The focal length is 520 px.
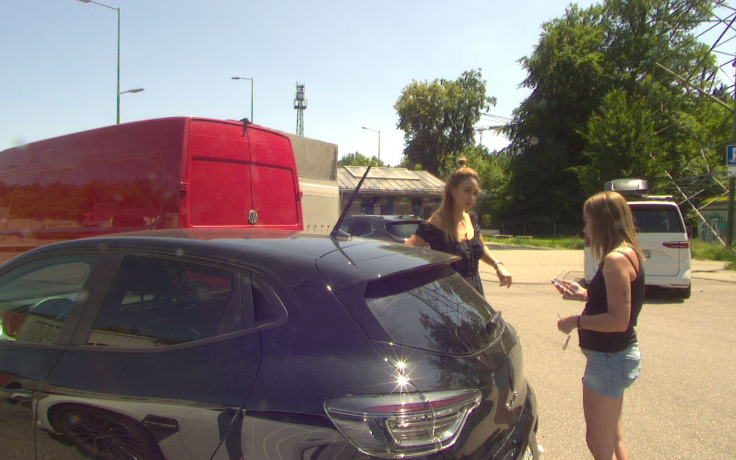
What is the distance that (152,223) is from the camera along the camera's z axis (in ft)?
16.3

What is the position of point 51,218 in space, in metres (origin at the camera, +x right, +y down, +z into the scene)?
(-3.82, -0.14, 6.06)

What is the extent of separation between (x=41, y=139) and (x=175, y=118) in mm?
2799

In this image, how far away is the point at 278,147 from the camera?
5906mm

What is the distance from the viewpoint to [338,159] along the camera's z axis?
31.5 feet

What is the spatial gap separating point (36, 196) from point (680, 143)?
58.7 metres

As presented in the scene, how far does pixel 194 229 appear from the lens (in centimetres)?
487

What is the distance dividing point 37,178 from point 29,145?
1.87 ft

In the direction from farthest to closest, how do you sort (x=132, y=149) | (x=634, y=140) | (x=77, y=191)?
1. (x=634, y=140)
2. (x=77, y=191)
3. (x=132, y=149)

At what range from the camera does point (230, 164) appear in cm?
525

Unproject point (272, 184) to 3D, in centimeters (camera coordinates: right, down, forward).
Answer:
(-108, -49, 574)

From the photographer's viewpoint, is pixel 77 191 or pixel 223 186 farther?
pixel 77 191

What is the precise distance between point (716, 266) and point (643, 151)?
17001mm

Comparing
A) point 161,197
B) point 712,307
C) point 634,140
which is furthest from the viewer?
point 634,140

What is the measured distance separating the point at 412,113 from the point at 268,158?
5847 cm

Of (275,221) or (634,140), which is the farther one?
(634,140)

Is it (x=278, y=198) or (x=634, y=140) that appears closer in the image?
(x=278, y=198)

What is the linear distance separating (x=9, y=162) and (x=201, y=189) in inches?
152

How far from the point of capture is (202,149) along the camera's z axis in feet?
16.3

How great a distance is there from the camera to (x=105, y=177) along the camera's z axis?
546cm

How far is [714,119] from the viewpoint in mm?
63114

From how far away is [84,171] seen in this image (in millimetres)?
5720

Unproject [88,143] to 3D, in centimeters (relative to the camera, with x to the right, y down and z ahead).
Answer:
(-320, -95, 575)
